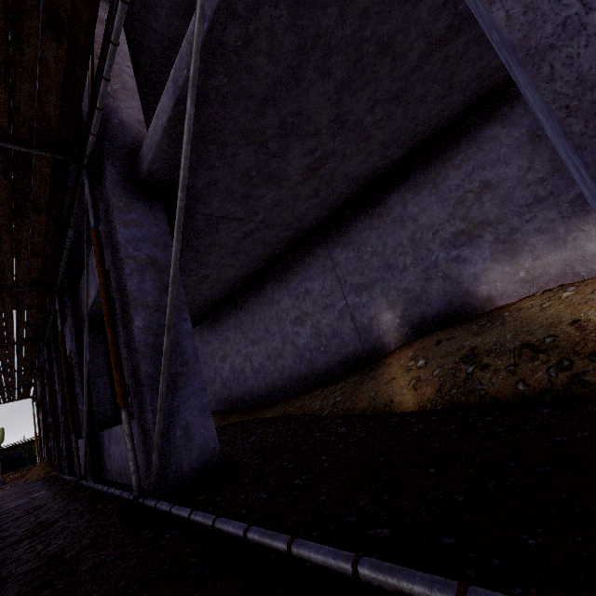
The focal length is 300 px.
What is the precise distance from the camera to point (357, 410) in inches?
161

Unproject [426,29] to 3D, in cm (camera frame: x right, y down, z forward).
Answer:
(126, -264, 293)

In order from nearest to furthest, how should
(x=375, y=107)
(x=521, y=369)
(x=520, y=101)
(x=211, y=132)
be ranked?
(x=521, y=369) → (x=211, y=132) → (x=375, y=107) → (x=520, y=101)

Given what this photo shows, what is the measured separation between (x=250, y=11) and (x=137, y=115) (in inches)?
105

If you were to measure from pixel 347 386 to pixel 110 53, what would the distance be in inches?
206

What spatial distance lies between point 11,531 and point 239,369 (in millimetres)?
5944

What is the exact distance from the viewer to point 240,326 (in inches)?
361

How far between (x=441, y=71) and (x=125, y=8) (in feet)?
10.7

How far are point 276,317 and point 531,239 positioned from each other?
557 cm

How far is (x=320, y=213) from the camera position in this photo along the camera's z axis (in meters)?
5.85

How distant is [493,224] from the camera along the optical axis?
4.34 meters

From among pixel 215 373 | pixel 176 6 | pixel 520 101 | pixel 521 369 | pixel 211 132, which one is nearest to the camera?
pixel 521 369

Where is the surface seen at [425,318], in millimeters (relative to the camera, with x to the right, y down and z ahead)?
(2183, 344, 5117)

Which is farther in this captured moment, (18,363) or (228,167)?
(18,363)

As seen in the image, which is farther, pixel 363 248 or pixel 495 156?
pixel 363 248

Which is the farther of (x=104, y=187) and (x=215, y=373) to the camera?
(x=215, y=373)

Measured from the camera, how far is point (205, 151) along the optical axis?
353cm

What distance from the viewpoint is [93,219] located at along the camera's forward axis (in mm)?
3492

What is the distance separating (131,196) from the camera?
3678mm

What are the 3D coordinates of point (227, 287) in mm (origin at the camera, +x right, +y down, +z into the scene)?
(-1941, -296, 8227)

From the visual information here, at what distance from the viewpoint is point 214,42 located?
2.48m

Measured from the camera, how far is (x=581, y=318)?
2.55 metres

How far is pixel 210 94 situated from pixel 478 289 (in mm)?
4337
